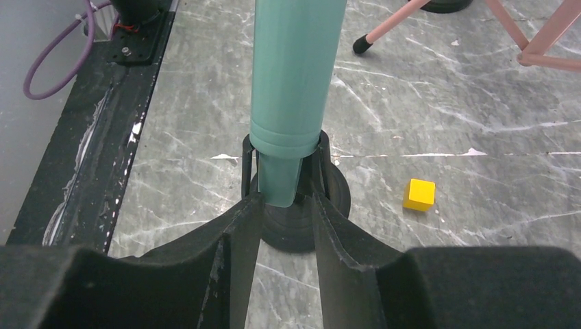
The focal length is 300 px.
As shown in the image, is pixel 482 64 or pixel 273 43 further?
pixel 482 64

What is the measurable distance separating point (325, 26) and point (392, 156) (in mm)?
277

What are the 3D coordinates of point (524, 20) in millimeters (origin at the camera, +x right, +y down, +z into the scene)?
(338, -210, 435)

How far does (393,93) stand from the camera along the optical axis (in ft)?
1.291

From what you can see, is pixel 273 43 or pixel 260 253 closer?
pixel 273 43

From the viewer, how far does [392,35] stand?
0.439 meters

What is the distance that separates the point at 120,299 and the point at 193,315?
2.5cm

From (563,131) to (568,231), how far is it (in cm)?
12.6

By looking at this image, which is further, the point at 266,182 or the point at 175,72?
the point at 175,72

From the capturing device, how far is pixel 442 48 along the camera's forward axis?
0.423 m

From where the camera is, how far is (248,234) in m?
0.122

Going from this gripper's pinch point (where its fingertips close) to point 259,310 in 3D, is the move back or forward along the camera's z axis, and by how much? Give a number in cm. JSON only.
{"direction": "forward", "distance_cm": 14.1}

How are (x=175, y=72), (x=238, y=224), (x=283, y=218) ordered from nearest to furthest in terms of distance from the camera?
(x=238, y=224), (x=283, y=218), (x=175, y=72)

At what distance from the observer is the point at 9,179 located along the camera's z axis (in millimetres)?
368

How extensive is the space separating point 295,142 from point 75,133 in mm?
396

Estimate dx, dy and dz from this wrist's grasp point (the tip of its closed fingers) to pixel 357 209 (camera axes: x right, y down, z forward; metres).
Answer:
(0.074, 0.032, 0.179)

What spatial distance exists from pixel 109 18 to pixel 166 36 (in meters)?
0.101

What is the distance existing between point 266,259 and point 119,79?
341 millimetres

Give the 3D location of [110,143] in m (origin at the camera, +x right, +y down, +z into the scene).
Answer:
(-0.242, -0.026, 0.385)

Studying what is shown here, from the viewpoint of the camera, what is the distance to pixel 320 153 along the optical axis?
0.474 feet

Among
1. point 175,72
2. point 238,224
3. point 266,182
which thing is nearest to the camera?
point 238,224

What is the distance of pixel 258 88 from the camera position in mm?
116

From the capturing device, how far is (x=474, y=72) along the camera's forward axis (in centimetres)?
40.0

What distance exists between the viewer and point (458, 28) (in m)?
0.437

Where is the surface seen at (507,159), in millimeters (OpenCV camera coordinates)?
(246, -4, 343)

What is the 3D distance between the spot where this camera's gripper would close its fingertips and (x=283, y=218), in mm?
165

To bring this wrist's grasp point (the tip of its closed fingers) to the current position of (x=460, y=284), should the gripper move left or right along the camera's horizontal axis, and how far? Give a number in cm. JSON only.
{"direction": "right", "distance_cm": 2.3}
